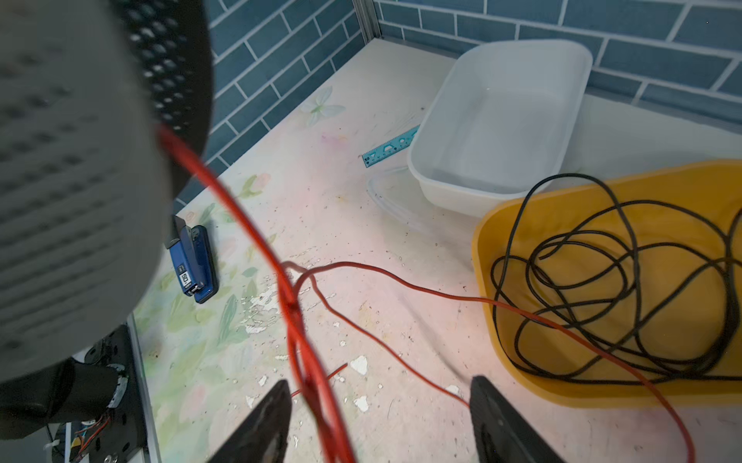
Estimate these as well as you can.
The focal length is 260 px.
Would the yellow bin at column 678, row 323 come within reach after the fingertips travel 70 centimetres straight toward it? Yes.
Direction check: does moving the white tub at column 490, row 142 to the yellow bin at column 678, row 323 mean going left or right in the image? Right.
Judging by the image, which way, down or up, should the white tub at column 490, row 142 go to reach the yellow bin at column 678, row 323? Down.
